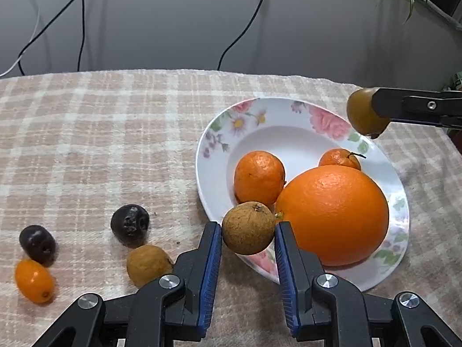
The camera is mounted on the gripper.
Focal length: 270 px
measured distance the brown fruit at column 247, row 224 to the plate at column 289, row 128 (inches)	5.8
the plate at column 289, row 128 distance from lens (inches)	9.7
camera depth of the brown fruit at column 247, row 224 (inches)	4.5
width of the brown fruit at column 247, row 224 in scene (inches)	0.9
